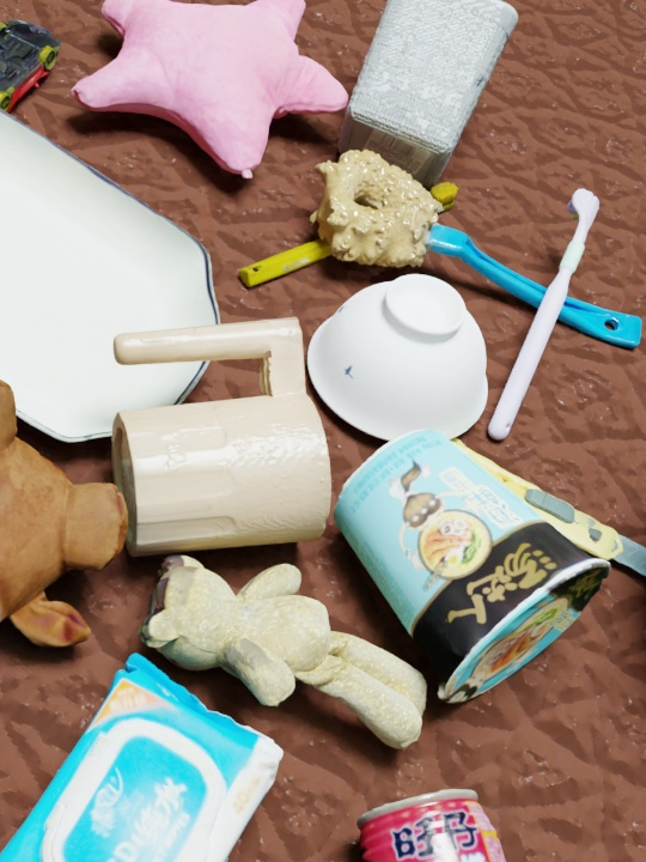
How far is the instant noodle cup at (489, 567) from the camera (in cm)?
59.2
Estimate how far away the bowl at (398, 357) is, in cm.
68.0
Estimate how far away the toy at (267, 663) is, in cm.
56.5
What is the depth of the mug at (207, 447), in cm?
59.7
